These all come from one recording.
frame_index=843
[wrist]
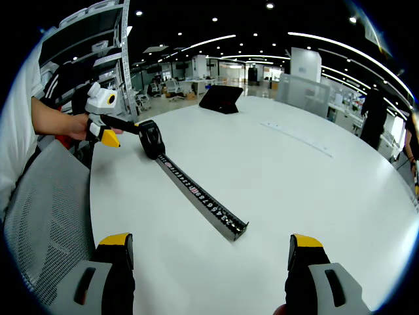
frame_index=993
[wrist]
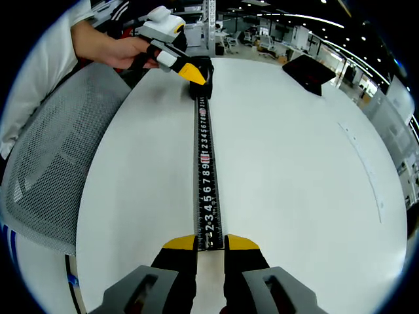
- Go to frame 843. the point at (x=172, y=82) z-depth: 441 cm.
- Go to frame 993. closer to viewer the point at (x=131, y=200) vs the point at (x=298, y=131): The point at (x=131, y=200).
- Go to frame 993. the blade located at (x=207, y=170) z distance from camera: 16 cm.
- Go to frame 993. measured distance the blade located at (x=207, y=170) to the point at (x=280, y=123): 17 cm.
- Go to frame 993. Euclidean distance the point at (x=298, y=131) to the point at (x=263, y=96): 12 cm.
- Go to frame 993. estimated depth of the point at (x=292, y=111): 25 cm.
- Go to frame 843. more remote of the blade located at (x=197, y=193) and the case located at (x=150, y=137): The case.
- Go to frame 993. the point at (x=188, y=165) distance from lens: 17 cm.
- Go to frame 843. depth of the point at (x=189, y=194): 22 cm.
